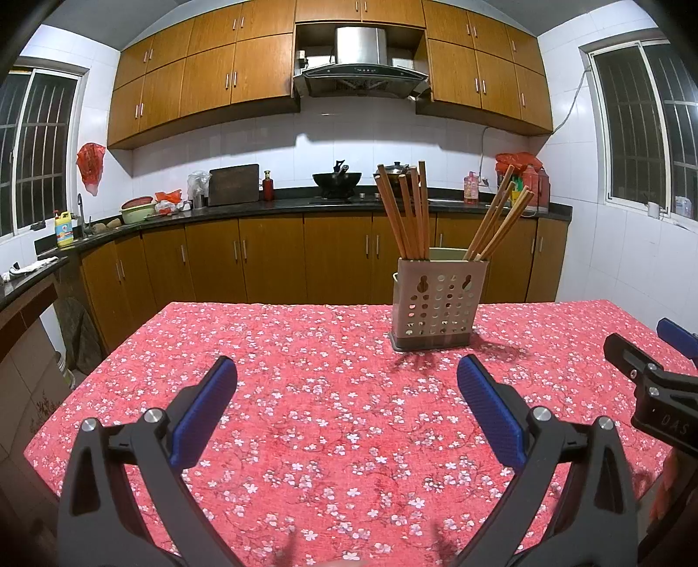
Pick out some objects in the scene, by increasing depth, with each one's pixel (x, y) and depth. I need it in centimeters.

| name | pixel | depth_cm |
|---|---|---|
| wooden chopstick | [385, 190] | 28.1 |
| wooden chopstick | [521, 203] | 28.3 |
| wooden chopstick | [477, 240] | 32.6 |
| wooden chopstick | [411, 243] | 32.8 |
| stainless steel range hood | [361, 67] | 123.7 |
| black wok | [340, 184] | 156.0 |
| red plastic bag | [520, 161] | 167.9 |
| clear plastic bag | [198, 180] | 173.1 |
| red plastic bag | [175, 197] | 177.4 |
| dark cutting board | [234, 185] | 181.3 |
| red glass bottle | [267, 183] | 181.9 |
| pink bottle | [471, 182] | 184.4 |

